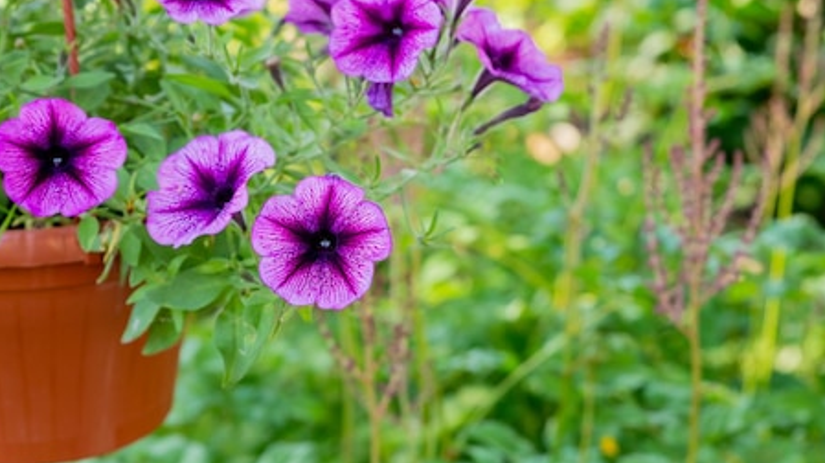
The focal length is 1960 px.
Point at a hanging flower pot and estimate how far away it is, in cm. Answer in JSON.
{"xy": [11, 344], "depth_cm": 101.9}
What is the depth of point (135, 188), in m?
0.99
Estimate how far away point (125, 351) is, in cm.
105.4
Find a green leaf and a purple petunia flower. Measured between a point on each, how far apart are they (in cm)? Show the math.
Green leaf: at (188, 291), depth ≈ 95.8 cm
Purple petunia flower: at (320, 243), depth ≈ 89.6 cm
Gap in the image plane ≈ 7.1 cm
Depth gap = 95.8 - 89.6 = 6.2 cm
Total distance = √(gap in the image plane² + depth gap²) = √(7.1² + 6.2²) = 9.4 cm
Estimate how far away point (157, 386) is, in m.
1.09
